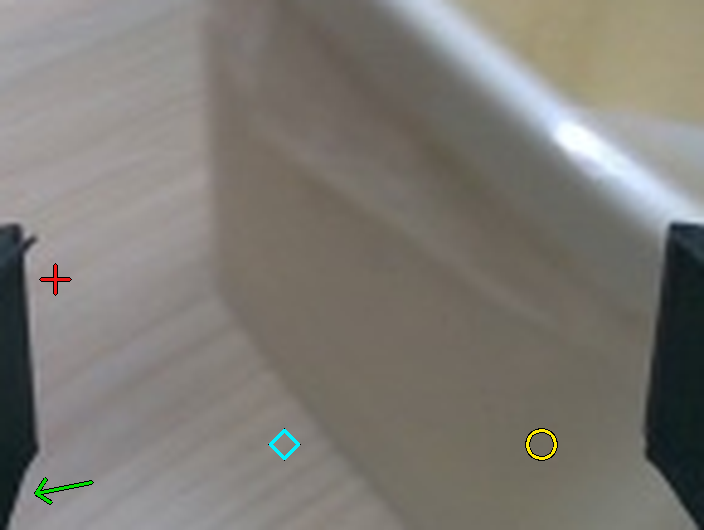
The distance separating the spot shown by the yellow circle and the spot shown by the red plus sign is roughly 6 inches.
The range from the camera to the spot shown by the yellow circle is 8 inches.
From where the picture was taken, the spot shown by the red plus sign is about 12 inches away.
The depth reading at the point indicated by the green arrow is 10 inches.
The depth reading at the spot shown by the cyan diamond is 11 inches.
